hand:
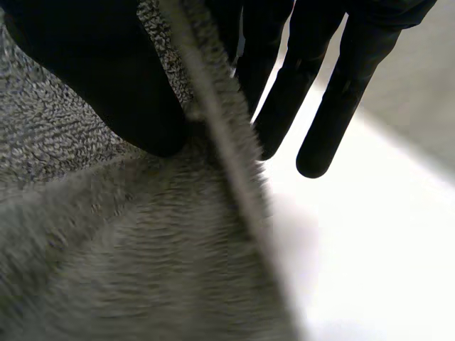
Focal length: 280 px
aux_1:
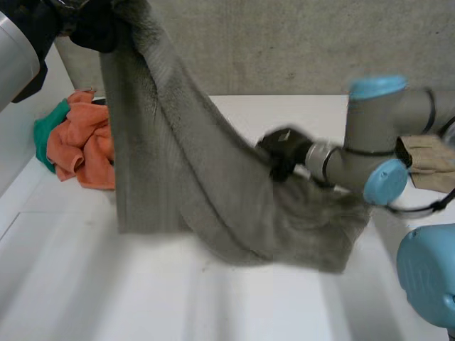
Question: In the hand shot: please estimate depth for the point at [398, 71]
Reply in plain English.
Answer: The depth is 0.488 meters.

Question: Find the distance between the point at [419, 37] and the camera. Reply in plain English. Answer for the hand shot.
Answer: Approximately 0.459 meters.

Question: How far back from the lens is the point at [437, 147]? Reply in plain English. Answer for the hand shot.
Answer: The camera is 0.457 meters from the point at [437, 147].

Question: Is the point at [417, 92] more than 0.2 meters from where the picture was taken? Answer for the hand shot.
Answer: yes

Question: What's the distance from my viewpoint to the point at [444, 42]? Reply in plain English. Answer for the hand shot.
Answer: Roughly 0.435 meters from the viewpoint.

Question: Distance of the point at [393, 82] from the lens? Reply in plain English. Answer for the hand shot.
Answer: I'd say 0.497 meters.

